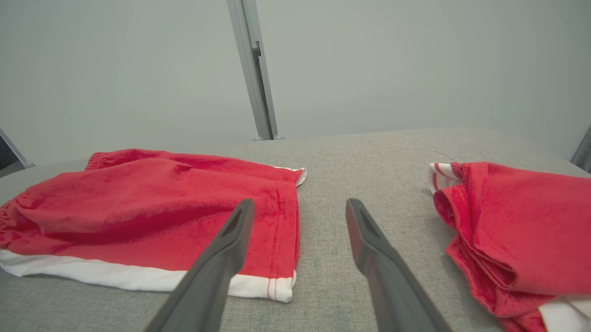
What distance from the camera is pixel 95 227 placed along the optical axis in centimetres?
18.9

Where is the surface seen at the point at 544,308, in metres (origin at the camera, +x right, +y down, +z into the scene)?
(0.133, 0.066, 0.114)

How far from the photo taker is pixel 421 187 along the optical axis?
235mm

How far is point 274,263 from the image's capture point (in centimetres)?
16.4

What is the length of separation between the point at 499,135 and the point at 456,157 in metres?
0.128

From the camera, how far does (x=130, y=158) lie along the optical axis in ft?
1.034

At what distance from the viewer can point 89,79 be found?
2.211 ft

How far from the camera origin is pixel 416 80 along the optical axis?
0.605 meters

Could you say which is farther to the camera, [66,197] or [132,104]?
[132,104]

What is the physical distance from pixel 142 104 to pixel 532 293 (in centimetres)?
90.7

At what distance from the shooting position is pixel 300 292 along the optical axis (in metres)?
0.155

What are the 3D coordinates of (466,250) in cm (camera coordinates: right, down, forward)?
(11.3, 4.3, 14.8)

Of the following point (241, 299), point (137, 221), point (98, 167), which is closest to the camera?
point (241, 299)

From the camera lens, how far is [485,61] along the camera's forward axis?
56.3cm

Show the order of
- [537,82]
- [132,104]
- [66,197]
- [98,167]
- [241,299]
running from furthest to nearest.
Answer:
[132,104] > [537,82] > [98,167] > [66,197] > [241,299]

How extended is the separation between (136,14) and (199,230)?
0.693m

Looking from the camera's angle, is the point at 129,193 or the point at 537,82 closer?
the point at 129,193

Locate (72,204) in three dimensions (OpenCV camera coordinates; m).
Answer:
(-0.210, 0.019, 0.208)

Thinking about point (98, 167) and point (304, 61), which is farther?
point (304, 61)

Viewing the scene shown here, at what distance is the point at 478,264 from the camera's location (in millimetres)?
137

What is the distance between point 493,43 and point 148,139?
104.0 centimetres

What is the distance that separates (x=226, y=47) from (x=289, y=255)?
2.066ft

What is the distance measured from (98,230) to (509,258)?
0.298 metres
